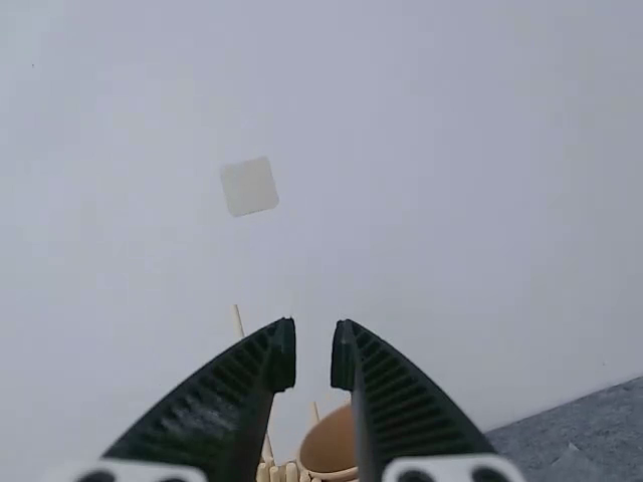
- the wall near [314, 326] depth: 52.5 cm
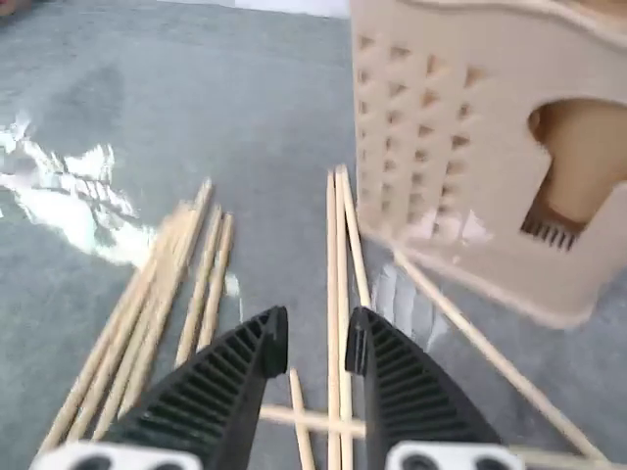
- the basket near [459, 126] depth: 17.7 cm
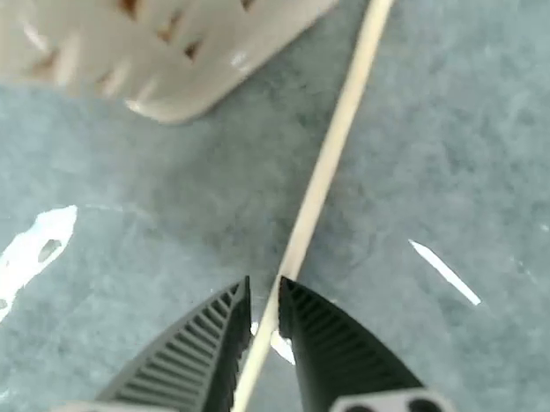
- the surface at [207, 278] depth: 13.5 cm
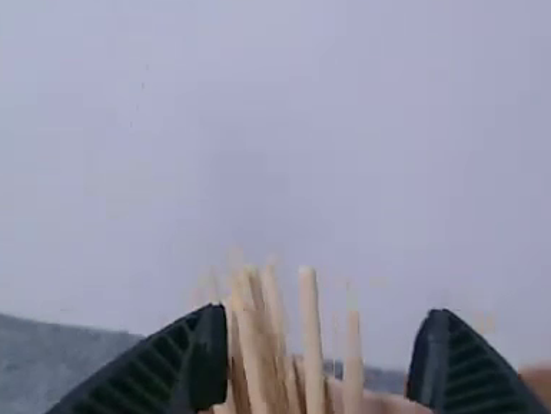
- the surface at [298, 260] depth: 42.8 cm
